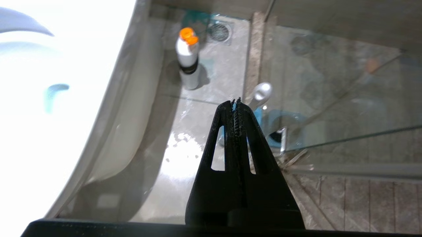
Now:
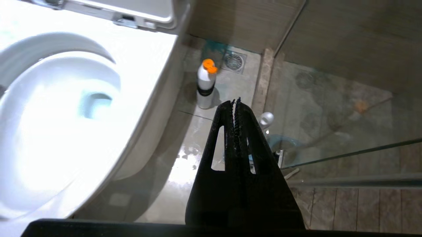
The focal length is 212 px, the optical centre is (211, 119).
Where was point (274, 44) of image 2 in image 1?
[264, 7]
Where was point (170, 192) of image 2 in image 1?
[164, 186]
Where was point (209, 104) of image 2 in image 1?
[196, 84]
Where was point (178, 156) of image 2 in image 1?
[167, 146]
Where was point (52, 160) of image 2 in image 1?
[10, 171]
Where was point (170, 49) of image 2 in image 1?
[130, 15]
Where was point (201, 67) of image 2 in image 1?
[179, 39]
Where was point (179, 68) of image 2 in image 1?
[157, 46]
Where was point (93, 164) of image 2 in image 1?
[44, 176]
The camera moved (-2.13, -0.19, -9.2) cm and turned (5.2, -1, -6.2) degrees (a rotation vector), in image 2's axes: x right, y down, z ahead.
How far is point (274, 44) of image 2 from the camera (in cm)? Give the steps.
In image 1: (264, 7)
Lens distortion: small
With the camera's turn undone = (264, 7) rotated by (-5.2, 1, 6.2) degrees = (276, 36)
Shift in y = 36 − 44 = -8 px, too small to triangulate
Estimated depth ≈ 86.9 cm
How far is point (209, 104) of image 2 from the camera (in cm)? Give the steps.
In image 1: (196, 84)
Lens distortion: small
With the camera's turn undone = (196, 84) rotated by (-5.2, 1, 6.2) degrees = (203, 102)
Shift in x = 203 − 209 = -6 px, too small to triangulate
Estimated depth ≈ 82.2 cm
